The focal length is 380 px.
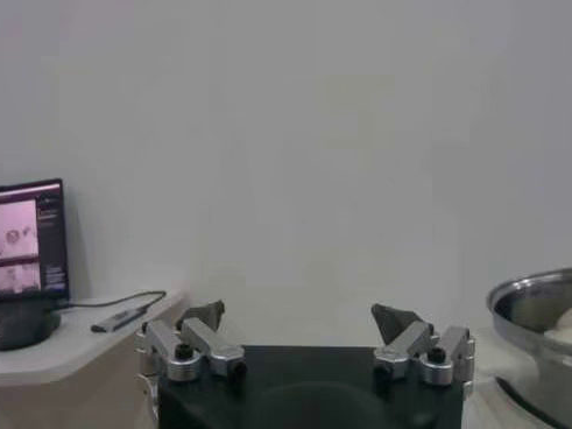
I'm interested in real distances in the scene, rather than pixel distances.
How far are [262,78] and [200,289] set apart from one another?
428 mm

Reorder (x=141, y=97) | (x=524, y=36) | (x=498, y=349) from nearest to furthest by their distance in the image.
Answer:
(x=498, y=349), (x=524, y=36), (x=141, y=97)

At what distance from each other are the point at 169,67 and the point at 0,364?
573 millimetres

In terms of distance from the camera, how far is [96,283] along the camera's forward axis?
80.0cm

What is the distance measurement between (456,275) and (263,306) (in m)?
0.36

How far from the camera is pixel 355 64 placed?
0.70m

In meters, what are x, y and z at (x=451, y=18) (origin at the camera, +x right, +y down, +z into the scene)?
(0.290, -0.344, 0.669)

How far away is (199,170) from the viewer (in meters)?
0.76

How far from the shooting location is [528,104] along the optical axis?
65.5 cm

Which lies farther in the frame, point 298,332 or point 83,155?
point 83,155

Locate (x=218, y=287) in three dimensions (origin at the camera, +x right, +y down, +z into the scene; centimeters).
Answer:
(-13.4, 14.4, 75.8)

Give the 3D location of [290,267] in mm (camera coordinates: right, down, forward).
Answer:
(9, 101, 733)

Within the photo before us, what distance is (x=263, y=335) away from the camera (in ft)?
2.45

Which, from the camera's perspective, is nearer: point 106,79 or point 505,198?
point 505,198

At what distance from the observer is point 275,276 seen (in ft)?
2.42

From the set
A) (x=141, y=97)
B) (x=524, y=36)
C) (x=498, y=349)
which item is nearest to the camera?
(x=498, y=349)

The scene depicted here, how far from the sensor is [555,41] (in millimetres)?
643

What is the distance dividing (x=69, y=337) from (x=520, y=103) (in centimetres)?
81.2

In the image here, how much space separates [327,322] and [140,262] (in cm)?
39.6

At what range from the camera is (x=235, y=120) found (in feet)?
2.43

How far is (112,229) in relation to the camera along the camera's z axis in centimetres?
79.0

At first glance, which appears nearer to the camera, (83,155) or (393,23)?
(393,23)

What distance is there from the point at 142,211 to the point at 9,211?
28.9 centimetres
